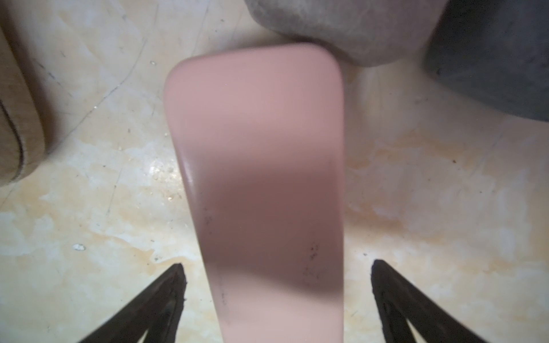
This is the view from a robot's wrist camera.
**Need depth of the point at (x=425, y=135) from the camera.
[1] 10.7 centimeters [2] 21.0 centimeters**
[1] 10.7 centimeters

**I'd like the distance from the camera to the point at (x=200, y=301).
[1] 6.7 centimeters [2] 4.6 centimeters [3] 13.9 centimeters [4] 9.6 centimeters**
[3] 13.9 centimeters

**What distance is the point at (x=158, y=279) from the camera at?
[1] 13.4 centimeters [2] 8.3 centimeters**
[2] 8.3 centimeters

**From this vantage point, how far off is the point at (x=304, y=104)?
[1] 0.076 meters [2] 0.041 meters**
[1] 0.076 meters

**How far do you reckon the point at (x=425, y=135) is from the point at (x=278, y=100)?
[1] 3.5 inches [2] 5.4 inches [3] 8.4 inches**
[1] 3.5 inches

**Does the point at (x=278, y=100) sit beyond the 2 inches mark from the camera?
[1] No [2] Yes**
[2] Yes

